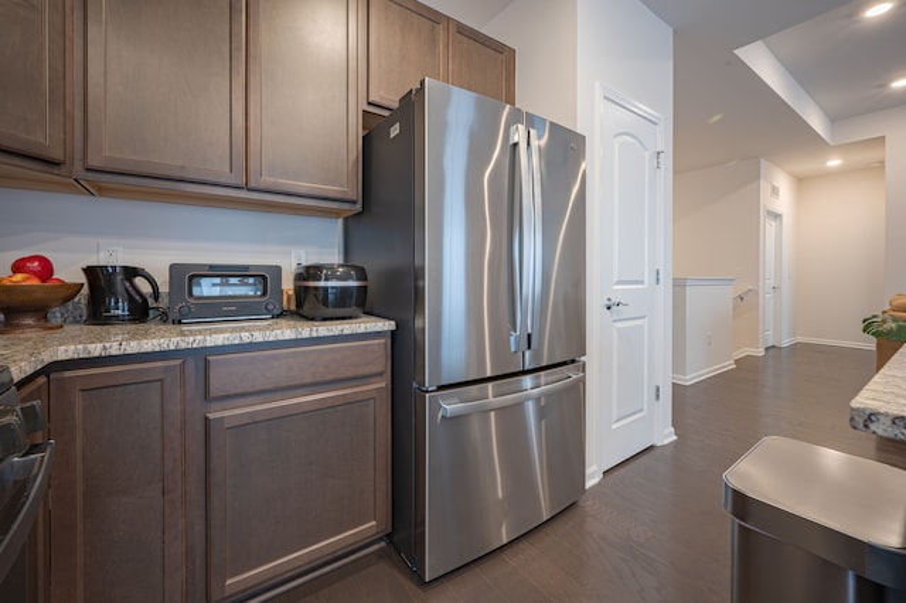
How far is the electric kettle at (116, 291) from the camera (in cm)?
145.0
